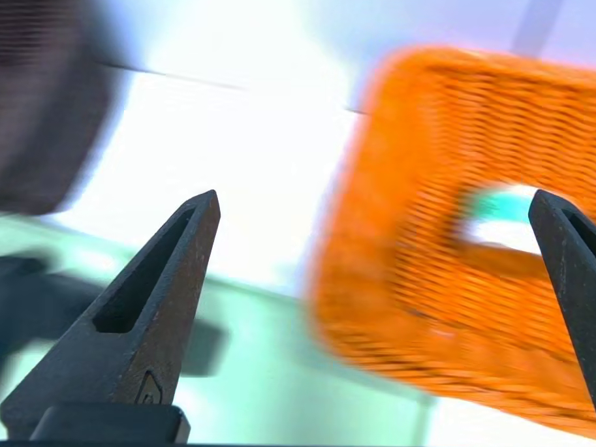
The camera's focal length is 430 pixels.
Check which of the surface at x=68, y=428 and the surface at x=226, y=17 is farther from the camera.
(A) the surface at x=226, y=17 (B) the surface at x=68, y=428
A
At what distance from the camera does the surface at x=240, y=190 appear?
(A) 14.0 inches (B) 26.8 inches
A
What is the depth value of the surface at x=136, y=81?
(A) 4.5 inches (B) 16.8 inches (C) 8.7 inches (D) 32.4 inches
B
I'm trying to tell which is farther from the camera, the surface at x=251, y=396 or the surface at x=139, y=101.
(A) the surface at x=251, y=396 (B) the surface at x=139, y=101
B
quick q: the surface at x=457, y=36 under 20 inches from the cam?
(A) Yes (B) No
A
